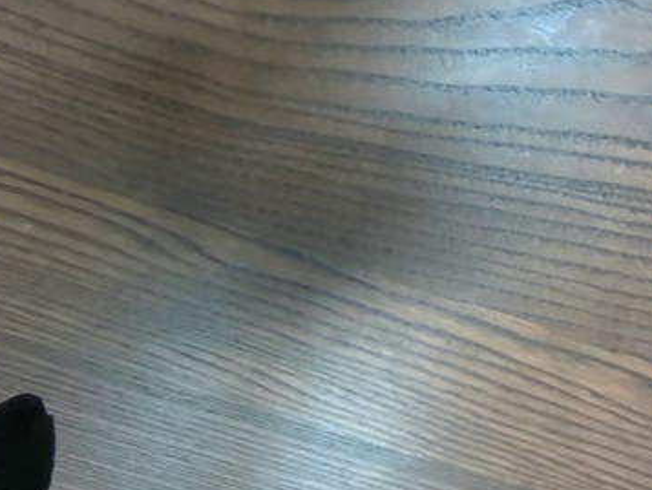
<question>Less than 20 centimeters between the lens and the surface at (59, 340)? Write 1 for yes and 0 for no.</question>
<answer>0</answer>
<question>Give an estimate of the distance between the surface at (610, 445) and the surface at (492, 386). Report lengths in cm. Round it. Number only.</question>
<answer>6</answer>
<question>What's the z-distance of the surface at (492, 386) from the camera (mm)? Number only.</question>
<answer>240</answer>
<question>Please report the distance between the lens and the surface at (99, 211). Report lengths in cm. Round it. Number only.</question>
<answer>23</answer>
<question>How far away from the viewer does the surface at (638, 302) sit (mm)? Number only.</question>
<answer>225</answer>
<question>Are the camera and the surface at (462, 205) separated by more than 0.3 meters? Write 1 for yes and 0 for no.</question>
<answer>0</answer>
